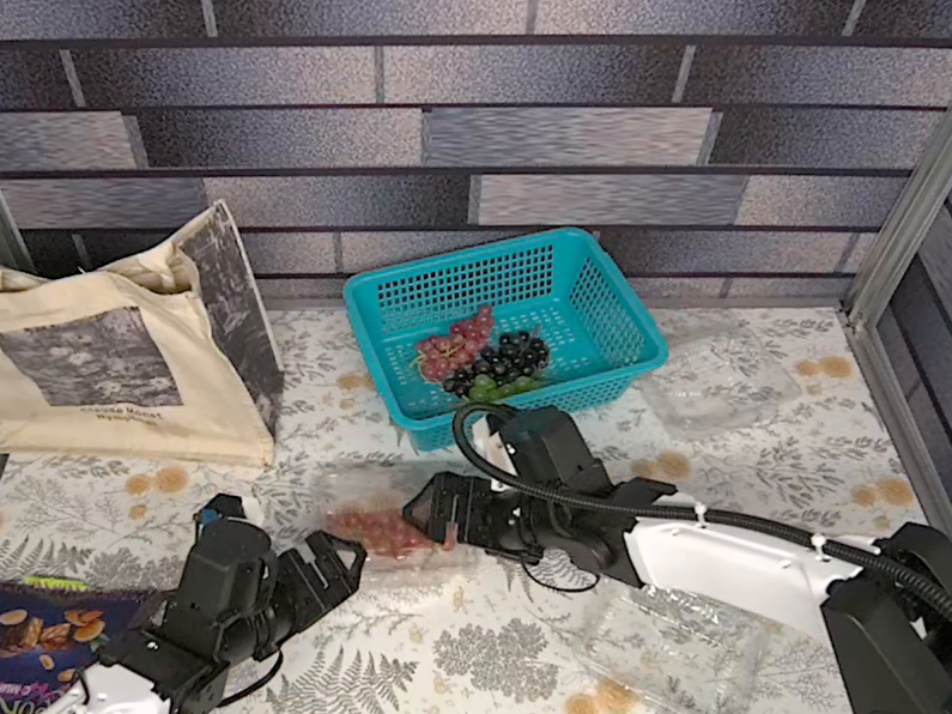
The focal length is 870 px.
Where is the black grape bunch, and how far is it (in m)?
(514, 354), 1.133 m
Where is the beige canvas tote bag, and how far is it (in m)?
(171, 351), 0.949 m
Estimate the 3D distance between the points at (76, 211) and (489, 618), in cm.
74.7
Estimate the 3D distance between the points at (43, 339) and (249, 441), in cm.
26.6
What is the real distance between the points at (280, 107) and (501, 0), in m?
0.28
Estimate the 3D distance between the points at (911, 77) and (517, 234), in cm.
49.3
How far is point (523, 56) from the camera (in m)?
1.00
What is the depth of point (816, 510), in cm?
102.9
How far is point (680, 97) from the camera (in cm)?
104.0
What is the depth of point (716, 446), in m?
1.09
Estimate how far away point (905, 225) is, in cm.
114.5
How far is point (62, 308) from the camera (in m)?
0.88
